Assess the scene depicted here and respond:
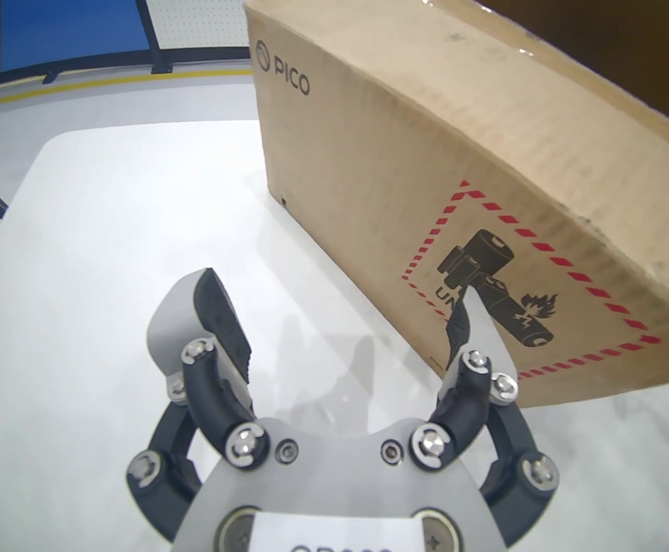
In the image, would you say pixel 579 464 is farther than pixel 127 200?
No

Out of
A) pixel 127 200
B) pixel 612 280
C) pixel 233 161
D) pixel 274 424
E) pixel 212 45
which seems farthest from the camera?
pixel 212 45

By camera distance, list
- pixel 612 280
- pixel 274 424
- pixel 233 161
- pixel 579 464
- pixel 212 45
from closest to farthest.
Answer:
pixel 274 424 → pixel 612 280 → pixel 579 464 → pixel 233 161 → pixel 212 45

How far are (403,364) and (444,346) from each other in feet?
0.134

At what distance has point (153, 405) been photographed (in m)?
0.174

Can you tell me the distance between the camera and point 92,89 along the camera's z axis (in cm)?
140.4

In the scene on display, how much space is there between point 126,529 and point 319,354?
166mm

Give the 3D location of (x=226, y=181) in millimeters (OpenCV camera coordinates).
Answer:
(-137, -114, 294)

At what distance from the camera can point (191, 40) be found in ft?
5.139

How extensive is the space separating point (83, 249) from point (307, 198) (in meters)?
0.224

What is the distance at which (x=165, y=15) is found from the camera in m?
1.401

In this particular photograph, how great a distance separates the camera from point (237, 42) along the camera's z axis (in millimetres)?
1667

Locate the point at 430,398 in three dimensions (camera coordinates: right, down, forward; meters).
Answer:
(0.073, 0.100, 0.201)

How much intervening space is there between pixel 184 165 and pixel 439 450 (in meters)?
0.369

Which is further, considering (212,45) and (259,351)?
(212,45)

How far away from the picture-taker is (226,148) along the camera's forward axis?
0.324 m

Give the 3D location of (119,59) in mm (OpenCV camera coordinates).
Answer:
(-1466, -1424, 1479)

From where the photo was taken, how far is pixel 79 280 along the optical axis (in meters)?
0.212

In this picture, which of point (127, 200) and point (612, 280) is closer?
point (612, 280)

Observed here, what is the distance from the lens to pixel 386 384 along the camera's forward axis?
7.95 inches

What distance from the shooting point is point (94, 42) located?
134.2 cm

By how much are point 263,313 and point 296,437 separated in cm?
16.9

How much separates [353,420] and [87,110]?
2.131 meters
